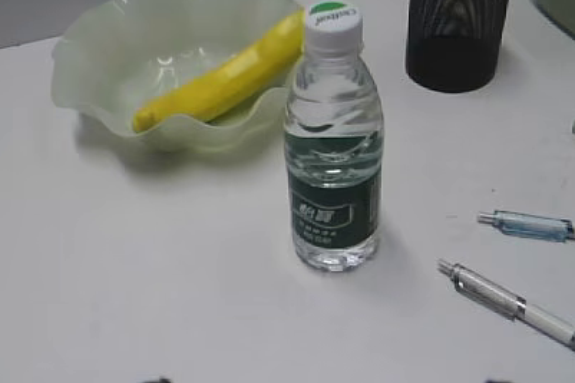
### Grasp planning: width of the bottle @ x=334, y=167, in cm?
roughly 5.5 cm

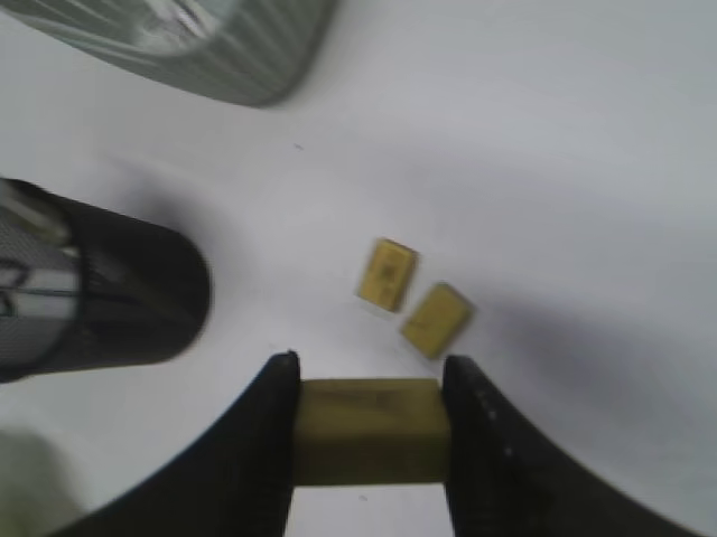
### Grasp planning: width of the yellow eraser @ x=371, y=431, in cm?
roughly 2.0 cm

